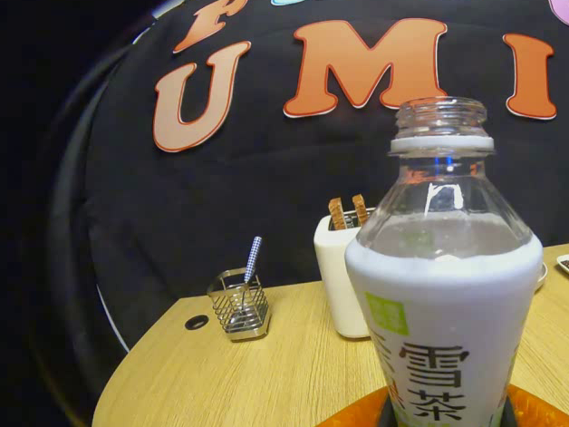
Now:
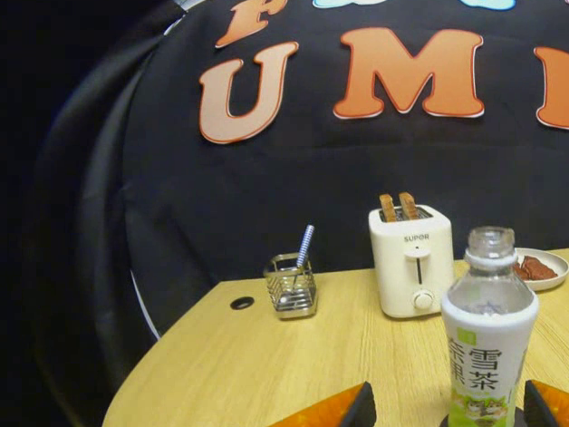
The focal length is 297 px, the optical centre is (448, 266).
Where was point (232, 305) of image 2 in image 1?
[187, 325]
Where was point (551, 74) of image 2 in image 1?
[521, 62]
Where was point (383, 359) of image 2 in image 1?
[334, 387]
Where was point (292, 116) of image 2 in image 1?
[242, 118]
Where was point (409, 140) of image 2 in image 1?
[365, 137]
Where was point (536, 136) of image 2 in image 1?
[506, 127]
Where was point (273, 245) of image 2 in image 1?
[228, 258]
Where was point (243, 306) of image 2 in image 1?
[197, 326]
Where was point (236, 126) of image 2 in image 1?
[188, 133]
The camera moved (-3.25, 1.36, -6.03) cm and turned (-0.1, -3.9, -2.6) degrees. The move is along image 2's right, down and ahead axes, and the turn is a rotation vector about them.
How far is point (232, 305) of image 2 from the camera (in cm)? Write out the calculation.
Same point in image 1: (187, 325)
Lens distortion: too large to triangulate
Depth ≈ 47.9 cm
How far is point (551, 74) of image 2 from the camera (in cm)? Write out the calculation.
Same point in image 1: (521, 62)
Lens distortion: too large to triangulate
Depth ≈ 61.8 cm
